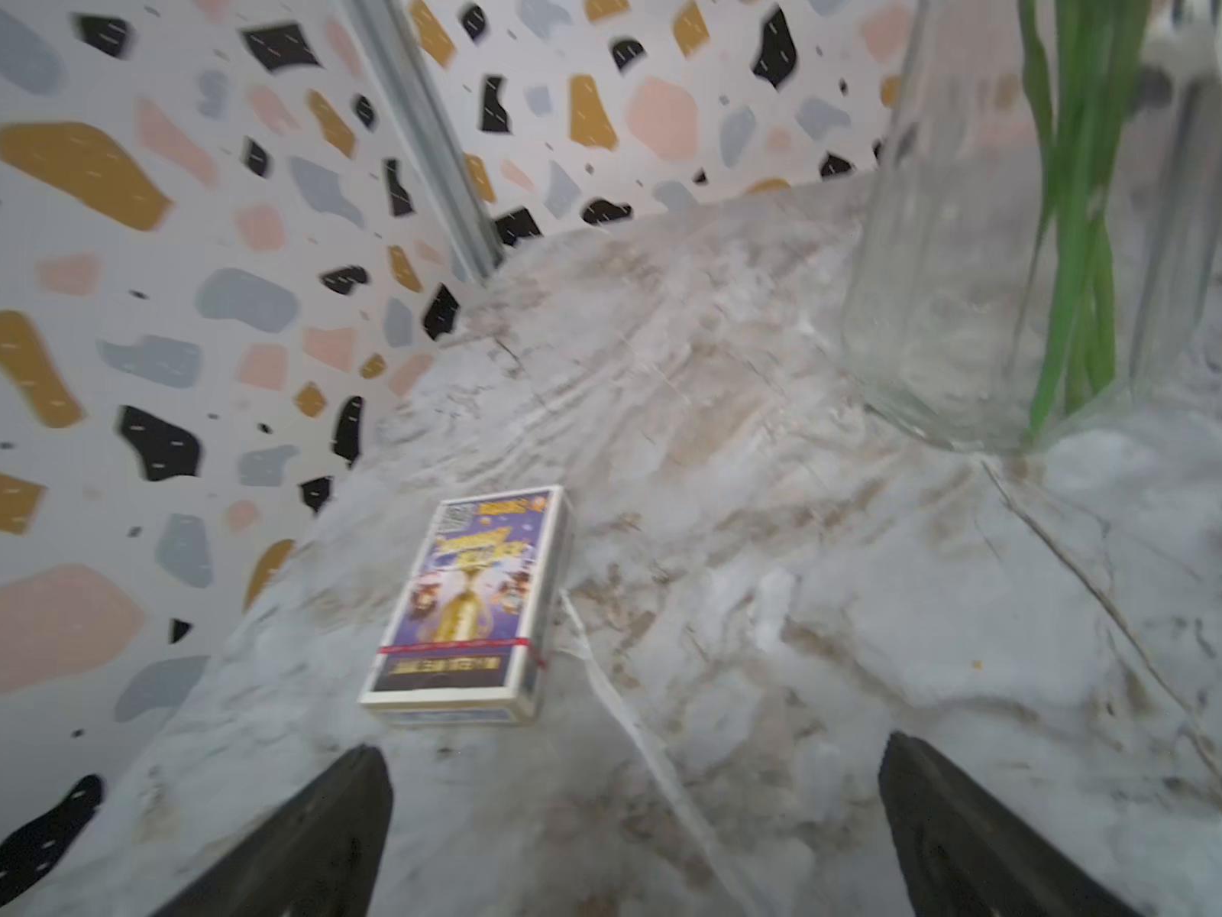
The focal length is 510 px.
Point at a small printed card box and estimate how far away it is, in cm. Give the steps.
Location: (467, 605)
Opposite edges: (446, 721), (482, 495)
Apparent size = sqrt((482 - 446)**2 + (721 - 495)**2) = 229 px
Real size ~ 9.1 cm
Distance from the camera = focal length * real size / apparent size = 510 * 9.1 / 229 = 20.3 cm
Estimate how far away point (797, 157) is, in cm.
41.1
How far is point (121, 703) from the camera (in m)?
0.265
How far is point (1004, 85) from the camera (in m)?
0.135
